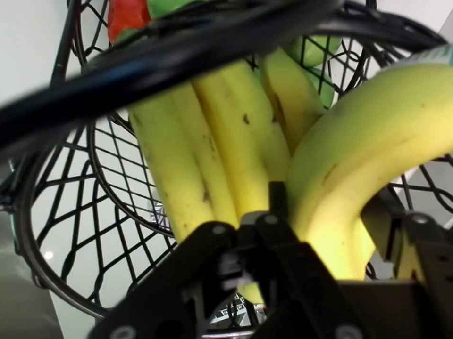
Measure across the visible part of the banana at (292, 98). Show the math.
True size ≈ 2.7 cm
Endpoints: (272, 107), (316, 89)
Size in pixels = √((316 − 272)² + (107 − 89)²) = 48 px
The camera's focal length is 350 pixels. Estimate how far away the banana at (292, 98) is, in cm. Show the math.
Depth = focal length × true size / size in pixels = 350 × 2.7 / 48 = 19.7 cm
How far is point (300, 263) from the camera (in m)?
0.095
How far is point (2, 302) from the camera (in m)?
2.193
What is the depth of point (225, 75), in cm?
16.5
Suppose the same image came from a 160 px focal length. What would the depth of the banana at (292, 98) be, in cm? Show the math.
Depth = focal length × true size / size in pixels = 160 × 2.7 / 48 = 9.0 cm
